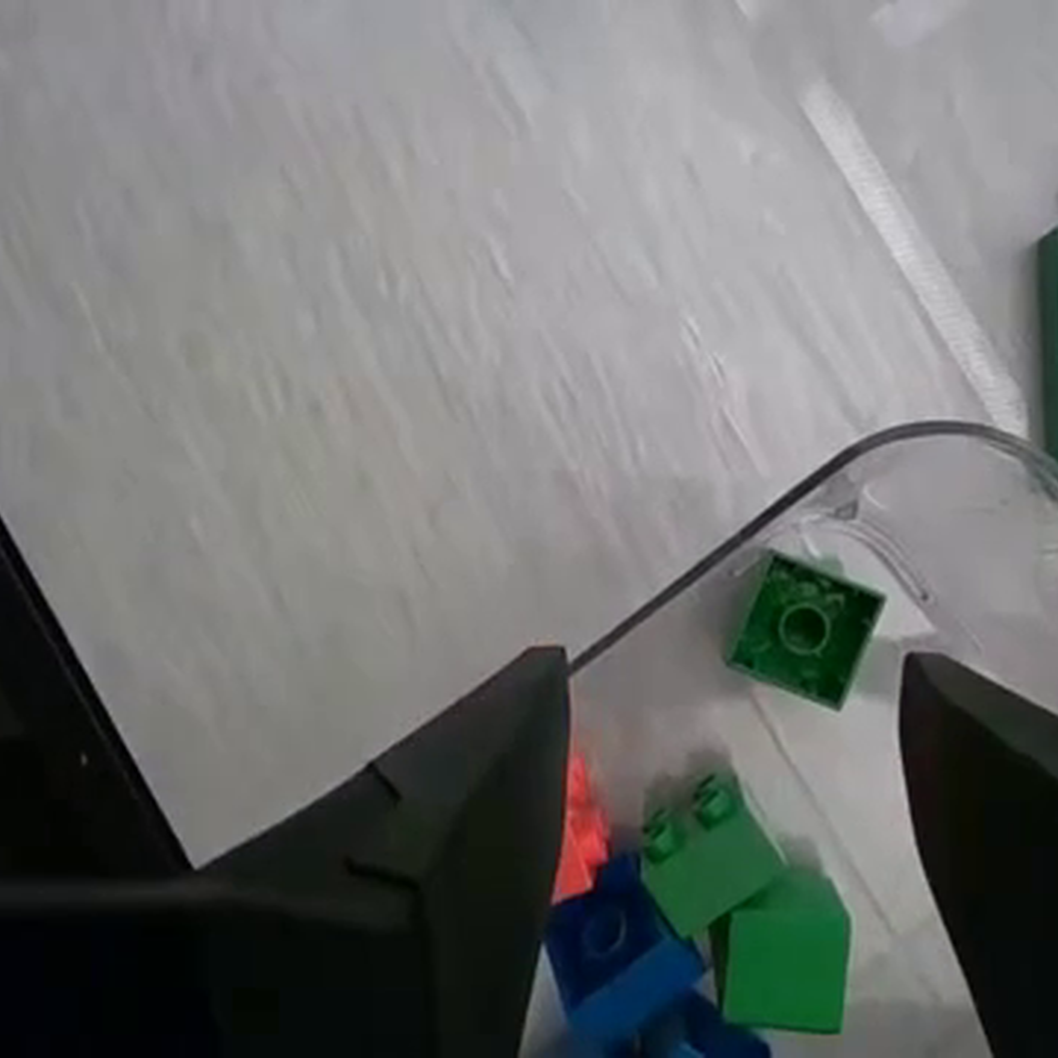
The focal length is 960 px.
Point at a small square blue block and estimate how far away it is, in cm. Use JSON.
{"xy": [627, 968], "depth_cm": 23.4}
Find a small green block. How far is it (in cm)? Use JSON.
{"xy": [709, 856], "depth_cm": 24.2}
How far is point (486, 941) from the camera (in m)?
0.073
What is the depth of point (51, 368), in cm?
26.9
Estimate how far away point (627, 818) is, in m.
0.267
